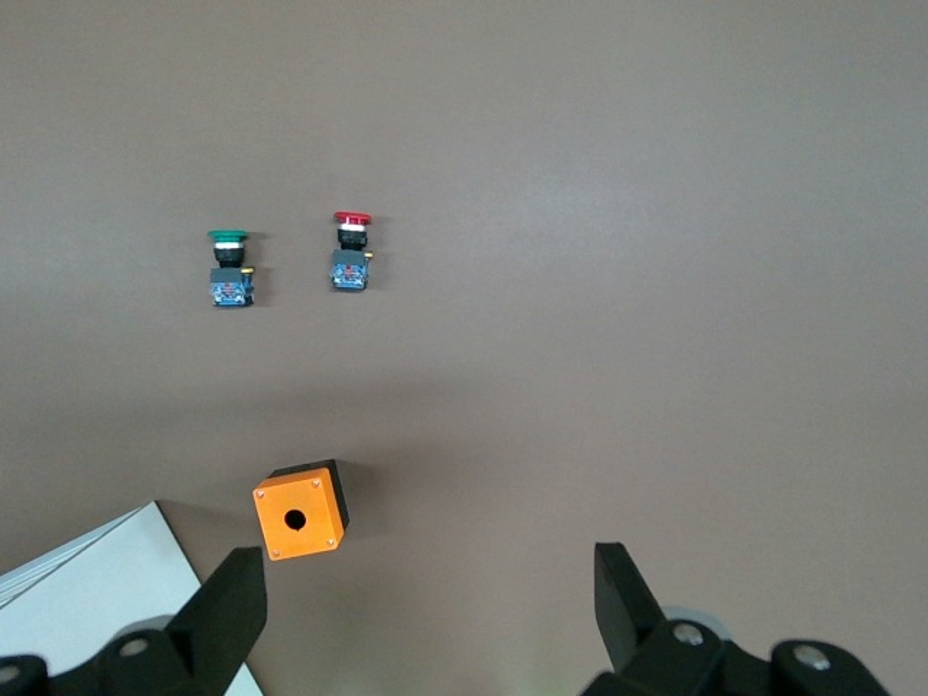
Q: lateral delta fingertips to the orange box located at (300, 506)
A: left 15.4 cm
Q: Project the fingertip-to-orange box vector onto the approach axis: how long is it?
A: 39.0 cm
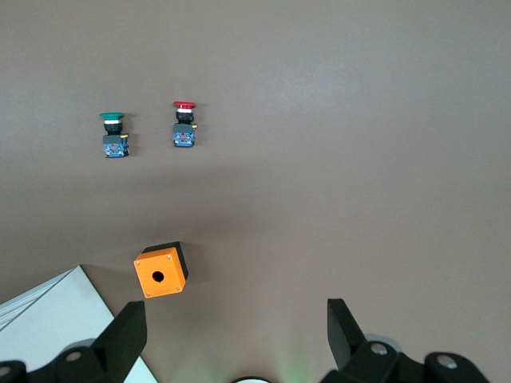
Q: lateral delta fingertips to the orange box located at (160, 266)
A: left 16.0 cm
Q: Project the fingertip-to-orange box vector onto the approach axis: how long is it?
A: 38.6 cm
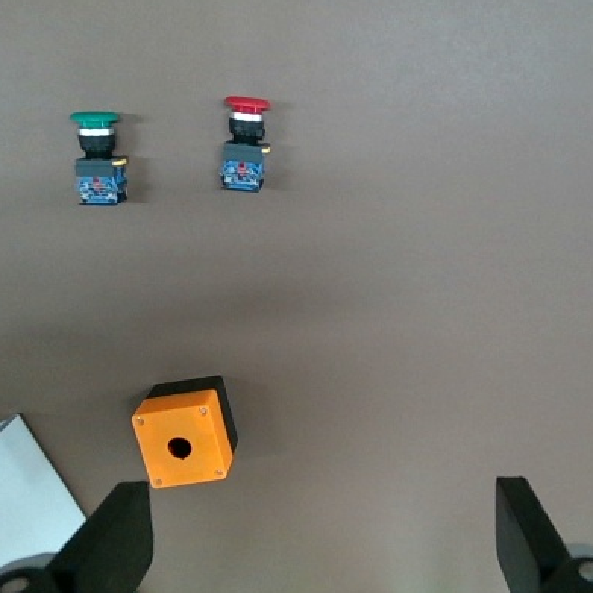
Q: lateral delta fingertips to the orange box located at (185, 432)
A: left 14.6 cm
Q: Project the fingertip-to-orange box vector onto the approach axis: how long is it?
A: 35.7 cm
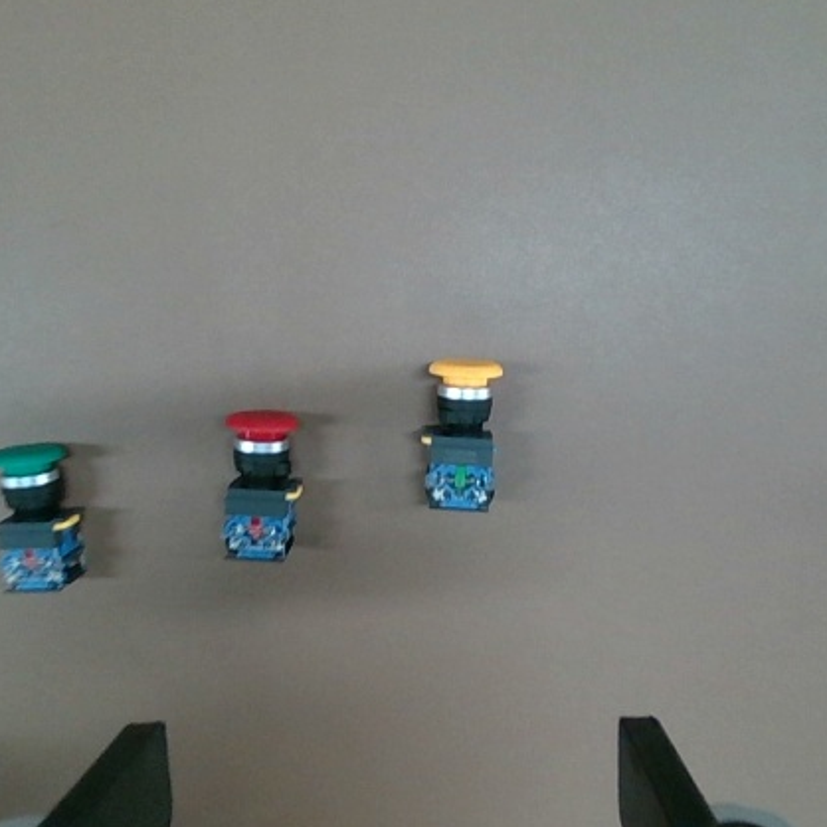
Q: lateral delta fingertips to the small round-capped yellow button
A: right 2.4 cm
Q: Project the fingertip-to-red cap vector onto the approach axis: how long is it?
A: 24.4 cm
